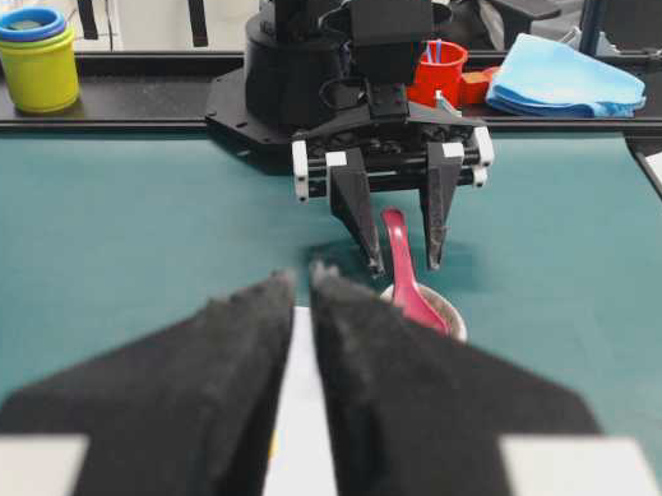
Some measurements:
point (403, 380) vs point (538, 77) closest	Point (403, 380)
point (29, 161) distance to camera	0.73 m
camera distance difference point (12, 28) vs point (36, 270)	0.19 m
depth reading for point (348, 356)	0.08 m
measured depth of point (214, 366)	0.07 m
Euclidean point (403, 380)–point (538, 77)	0.84 m
